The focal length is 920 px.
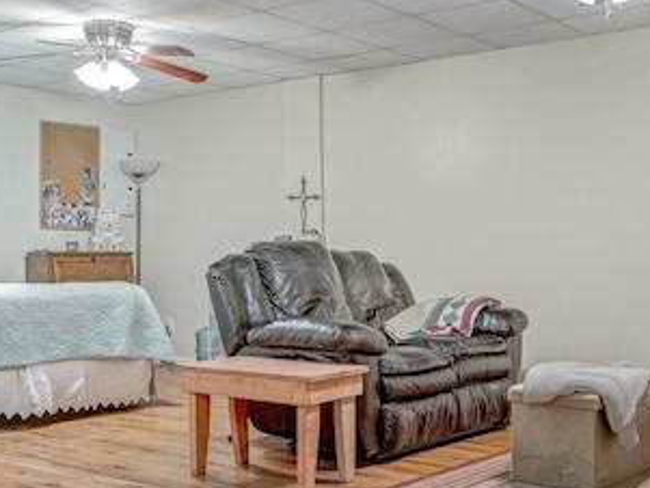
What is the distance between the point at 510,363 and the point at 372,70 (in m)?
2.70

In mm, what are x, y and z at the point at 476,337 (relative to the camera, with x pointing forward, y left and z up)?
(5097, -841, -520)

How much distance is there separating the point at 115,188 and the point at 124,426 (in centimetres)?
337

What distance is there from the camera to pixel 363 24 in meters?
5.59

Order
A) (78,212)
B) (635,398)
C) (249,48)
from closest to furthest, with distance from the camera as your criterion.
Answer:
(635,398) → (249,48) → (78,212)

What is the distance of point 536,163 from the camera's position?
607 centimetres

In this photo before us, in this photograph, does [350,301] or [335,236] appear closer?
[350,301]

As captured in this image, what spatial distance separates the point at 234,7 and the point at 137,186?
346 cm

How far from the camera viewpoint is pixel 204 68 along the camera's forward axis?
689cm

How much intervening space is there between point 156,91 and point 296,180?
1461mm

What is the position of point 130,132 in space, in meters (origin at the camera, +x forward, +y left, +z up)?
(8.41, 1.74, 1.00)

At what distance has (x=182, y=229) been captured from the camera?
26.5ft

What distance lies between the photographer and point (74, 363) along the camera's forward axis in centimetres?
562

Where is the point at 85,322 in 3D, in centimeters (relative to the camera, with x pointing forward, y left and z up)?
(568, 145, -48)

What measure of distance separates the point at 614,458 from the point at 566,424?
0.89 feet

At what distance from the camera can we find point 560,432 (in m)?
3.65

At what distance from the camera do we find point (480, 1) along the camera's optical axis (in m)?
5.02

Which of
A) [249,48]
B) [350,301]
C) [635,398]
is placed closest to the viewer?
[635,398]

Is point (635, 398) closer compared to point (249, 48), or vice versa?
point (635, 398)

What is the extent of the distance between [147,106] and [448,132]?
310 centimetres

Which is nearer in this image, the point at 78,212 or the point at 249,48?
the point at 249,48

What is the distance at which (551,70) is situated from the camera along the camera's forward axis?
600 cm

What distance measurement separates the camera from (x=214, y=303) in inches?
185
